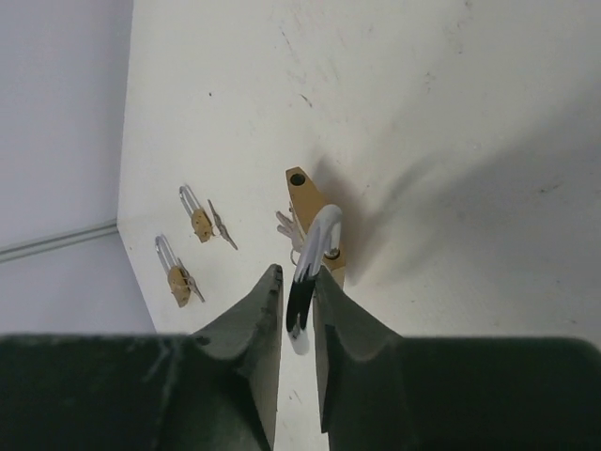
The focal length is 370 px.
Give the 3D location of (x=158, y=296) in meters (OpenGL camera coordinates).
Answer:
(-0.291, -0.138, -0.738)

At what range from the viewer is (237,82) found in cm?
28.2

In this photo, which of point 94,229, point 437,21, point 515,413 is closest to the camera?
point 515,413

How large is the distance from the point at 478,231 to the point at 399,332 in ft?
0.270

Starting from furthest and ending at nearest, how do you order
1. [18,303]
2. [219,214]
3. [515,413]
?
[18,303]
[219,214]
[515,413]

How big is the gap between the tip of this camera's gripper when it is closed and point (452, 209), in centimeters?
7.5

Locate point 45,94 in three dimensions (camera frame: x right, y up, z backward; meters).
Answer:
(-0.367, 0.191, -0.518)

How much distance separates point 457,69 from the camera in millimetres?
145

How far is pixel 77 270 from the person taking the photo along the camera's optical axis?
912mm

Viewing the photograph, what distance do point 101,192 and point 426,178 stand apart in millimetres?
814

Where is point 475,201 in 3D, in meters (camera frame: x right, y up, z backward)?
(0.073, 0.011, -0.154)

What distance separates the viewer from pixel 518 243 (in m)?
0.144

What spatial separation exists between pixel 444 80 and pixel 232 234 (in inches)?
10.11

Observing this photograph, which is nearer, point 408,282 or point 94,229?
point 408,282

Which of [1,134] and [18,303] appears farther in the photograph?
[18,303]

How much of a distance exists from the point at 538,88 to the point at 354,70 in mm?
89

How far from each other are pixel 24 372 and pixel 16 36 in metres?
0.561

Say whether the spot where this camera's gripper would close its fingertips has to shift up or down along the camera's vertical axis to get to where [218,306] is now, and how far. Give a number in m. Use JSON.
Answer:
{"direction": "down", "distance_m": 0.080}

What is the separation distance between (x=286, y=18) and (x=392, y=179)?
0.120 meters

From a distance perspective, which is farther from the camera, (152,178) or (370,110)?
(152,178)

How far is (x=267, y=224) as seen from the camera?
11.88 inches

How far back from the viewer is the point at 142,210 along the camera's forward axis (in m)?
0.662

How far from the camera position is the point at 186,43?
336 millimetres

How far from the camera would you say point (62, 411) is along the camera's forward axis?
30 mm

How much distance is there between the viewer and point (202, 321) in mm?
529

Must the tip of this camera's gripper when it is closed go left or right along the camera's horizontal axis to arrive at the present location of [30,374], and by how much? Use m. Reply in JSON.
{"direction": "left", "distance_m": 0.023}

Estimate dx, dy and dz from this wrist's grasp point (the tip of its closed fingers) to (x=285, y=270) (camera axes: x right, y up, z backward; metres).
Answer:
(-0.012, -0.016, -0.148)
